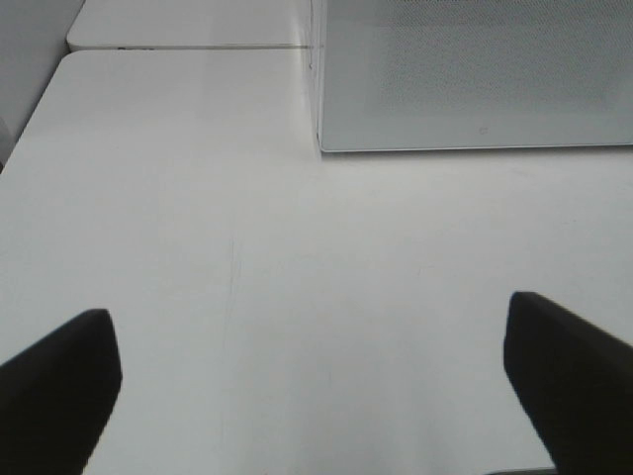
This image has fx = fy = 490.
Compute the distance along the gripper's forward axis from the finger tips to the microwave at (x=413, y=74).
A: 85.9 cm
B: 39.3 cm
B
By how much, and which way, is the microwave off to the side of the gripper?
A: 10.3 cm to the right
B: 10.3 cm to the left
A
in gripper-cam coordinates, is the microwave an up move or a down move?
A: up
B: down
A
